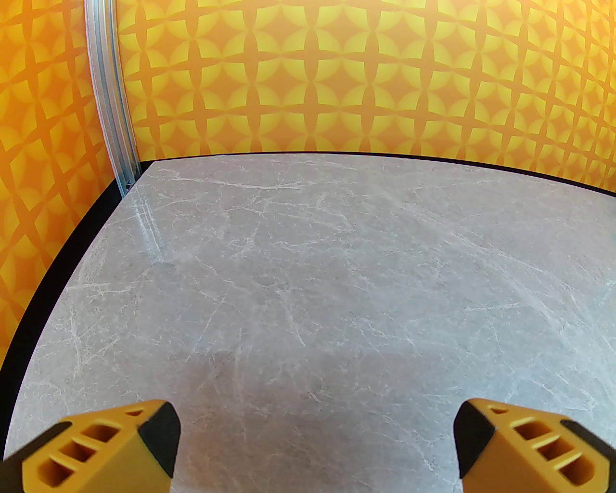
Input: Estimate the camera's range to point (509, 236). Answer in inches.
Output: 11.6
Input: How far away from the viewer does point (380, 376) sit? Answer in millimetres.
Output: 192
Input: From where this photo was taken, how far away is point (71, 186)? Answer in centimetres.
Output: 29.8
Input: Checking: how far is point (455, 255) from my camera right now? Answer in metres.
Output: 0.272
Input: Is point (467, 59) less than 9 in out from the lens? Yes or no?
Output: no
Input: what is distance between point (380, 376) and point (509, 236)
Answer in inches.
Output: 8.7
